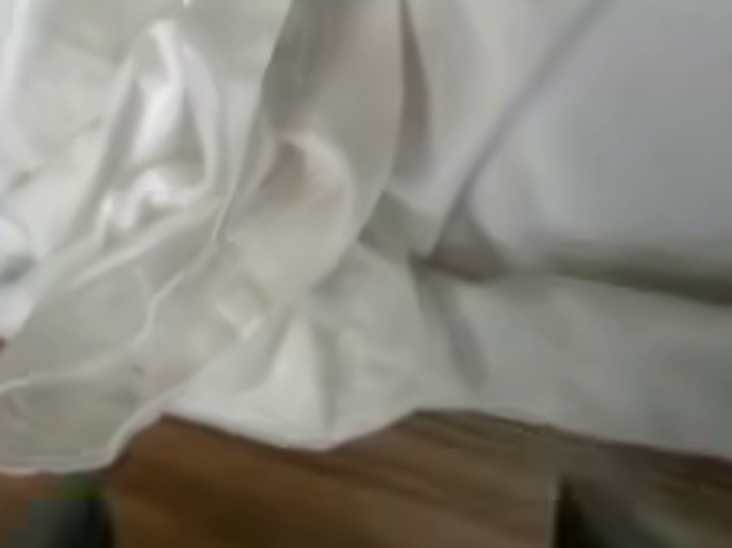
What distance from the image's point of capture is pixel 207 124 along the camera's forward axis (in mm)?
222

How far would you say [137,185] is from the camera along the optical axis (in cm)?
23.0

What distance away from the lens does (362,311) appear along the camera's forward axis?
26.8cm

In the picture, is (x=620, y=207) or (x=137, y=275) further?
(x=620, y=207)

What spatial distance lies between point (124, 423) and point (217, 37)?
11.0cm

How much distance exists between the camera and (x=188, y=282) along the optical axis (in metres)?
0.246

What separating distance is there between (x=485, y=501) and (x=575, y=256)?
86 millimetres

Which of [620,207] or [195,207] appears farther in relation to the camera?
[620,207]

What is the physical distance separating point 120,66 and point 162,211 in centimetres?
3.4

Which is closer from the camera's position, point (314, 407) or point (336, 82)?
point (336, 82)

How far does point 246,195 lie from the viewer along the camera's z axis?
0.235m

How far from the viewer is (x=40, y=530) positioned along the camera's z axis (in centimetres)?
8.1

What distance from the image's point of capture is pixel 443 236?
0.874ft

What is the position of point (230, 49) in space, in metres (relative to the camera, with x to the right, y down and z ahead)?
(-0.028, -0.047, 0.214)

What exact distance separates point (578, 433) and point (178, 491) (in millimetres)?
115

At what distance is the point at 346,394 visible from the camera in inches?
11.07

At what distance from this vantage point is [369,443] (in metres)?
0.302

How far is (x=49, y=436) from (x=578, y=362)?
14.1 centimetres

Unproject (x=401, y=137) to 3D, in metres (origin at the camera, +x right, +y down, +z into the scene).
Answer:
(0.008, -0.033, 0.247)

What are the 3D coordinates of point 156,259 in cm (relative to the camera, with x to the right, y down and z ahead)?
(-4.8, -0.4, 24.0)

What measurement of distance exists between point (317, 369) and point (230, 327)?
0.093 feet
